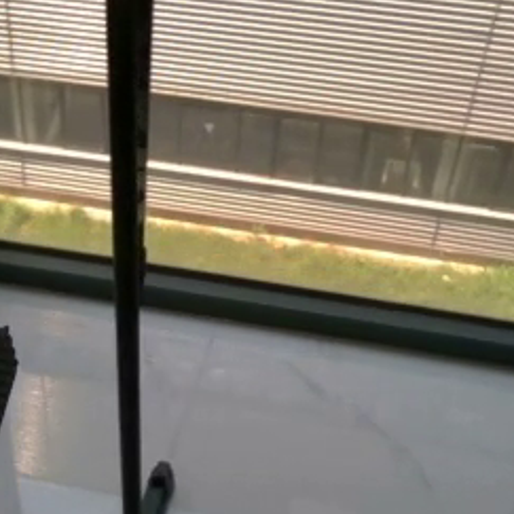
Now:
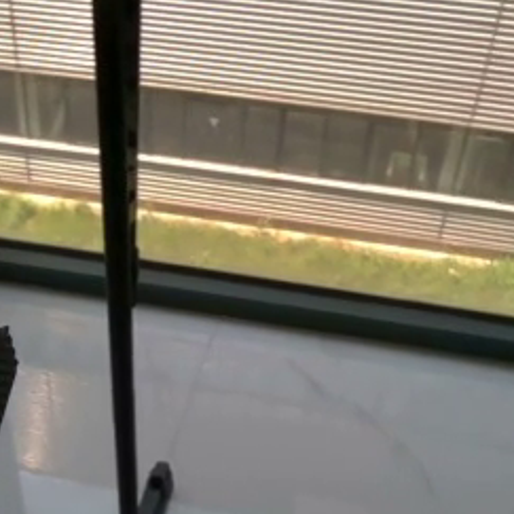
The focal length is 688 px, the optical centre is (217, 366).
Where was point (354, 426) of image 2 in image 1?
[353, 428]
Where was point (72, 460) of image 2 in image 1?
[75, 461]
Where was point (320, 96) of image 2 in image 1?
[315, 103]
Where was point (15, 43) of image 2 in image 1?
[11, 48]
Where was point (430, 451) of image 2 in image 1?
[428, 454]
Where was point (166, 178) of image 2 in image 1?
[160, 183]
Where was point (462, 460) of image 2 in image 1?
[459, 462]
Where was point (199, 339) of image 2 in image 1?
[199, 342]
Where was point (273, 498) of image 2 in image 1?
[274, 499]
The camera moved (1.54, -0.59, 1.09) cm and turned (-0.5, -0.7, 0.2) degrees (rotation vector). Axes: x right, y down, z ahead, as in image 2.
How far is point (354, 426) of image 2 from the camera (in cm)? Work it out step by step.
Same point in image 1: (353, 428)
Lens distortion: small
Corrected for the turn = (353, 428) rotated by (0.5, 0.7, -0.2) degrees = (362, 422)
Disparity in x = 362 − 354 = 8 px, too small to triangulate
Depth by eye ≈ 121.5 cm
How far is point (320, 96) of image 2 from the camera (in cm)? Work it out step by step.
Same point in image 1: (315, 103)
Lens distortion: small
Corrected for the turn = (315, 103) rotated by (0.5, 0.7, -0.2) degrees = (323, 95)
Disparity in x = 323 − 320 = 3 px, too small to triangulate
Depth by eye ≈ 132.5 cm
